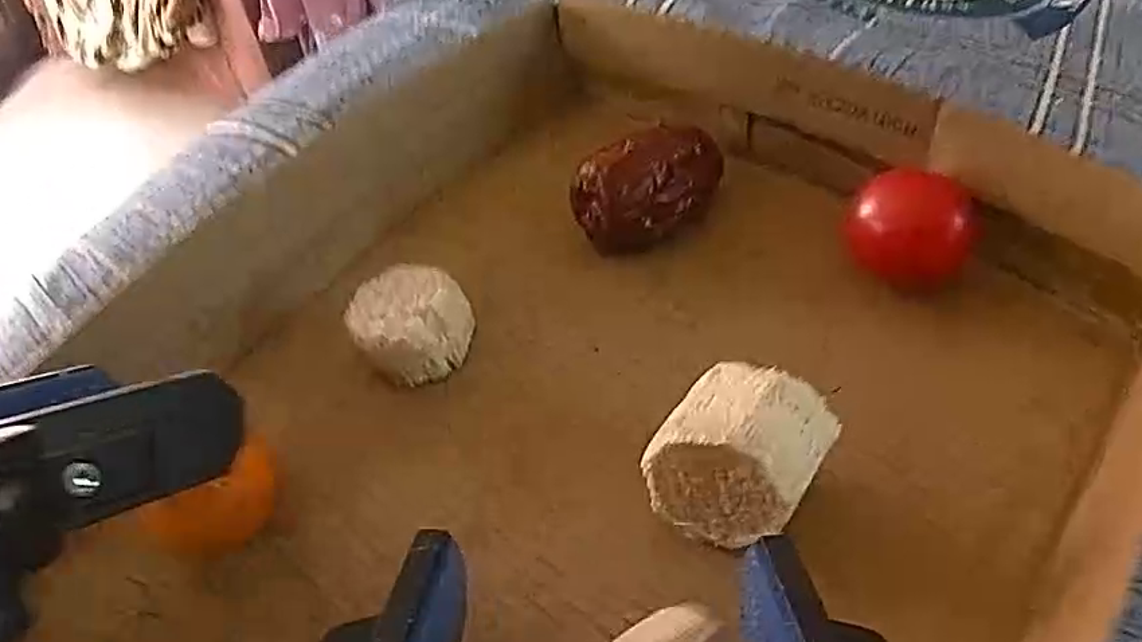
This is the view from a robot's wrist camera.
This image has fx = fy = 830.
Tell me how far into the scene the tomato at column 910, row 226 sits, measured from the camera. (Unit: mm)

~182 mm.

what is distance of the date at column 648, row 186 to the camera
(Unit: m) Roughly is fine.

~0.21 m.

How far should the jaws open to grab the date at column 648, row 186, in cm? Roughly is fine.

~3 cm.

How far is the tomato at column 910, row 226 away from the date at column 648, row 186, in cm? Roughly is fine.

~7 cm.

